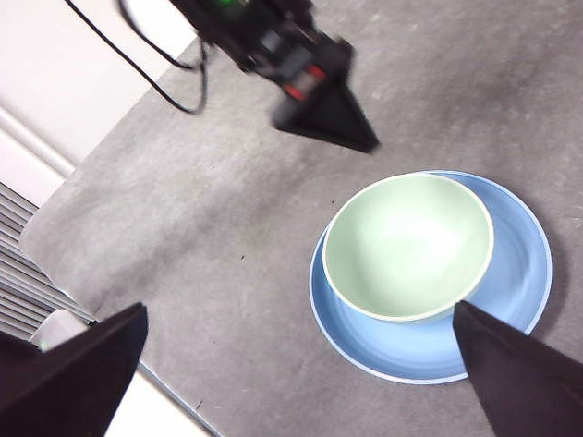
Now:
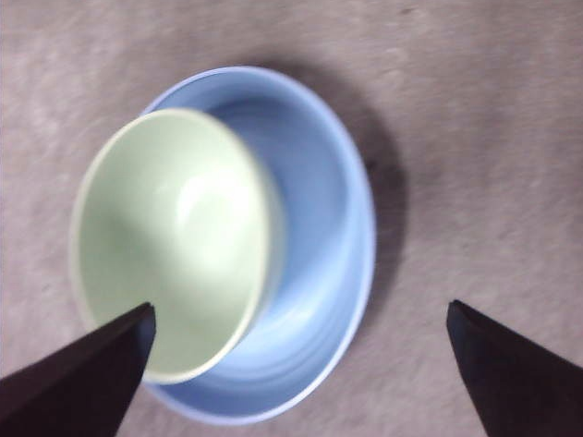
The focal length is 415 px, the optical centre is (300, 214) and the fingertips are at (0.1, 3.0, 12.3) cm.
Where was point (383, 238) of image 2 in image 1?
[546, 310]
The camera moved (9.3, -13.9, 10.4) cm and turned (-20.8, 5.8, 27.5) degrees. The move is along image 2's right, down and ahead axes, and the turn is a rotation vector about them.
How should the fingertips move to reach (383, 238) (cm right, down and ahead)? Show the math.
Same point in image 1: (546, 310)
Lens distortion: small
Corrected for the turn = (546, 310) rotated by (20.8, -5.8, -27.5) degrees = (480, 50)
Shift in y = 50 - 238 = -188 px
Pixels from centre = 50 - 214 = -164 px
Depth = (focal length × move down - pixels from centre × move ahead) / shift = (415 × (-13.9) - (-164) × 10.4) / (-188) = (-5768.5 - (-1705.6)) / (-188) = -4062.9 / (-188) = 21.6 cm
Right of the camera = (x - centre x) × depth / focal length = (383 - 300) × 21.6 / 415 = 4.3 cm
Down from the camera = (y - centre y) × depth / focal length = (238 - 214) × 21.6 / 415 = 1.2 cm
From the fingertips = (right, down, depth) - fingertips = (4.3, 1.2, 21.6) - (0.1, 3.0, 12.3) = (4.2, -1.8, 9.3) cm
Is that point where the fingertips would close? no
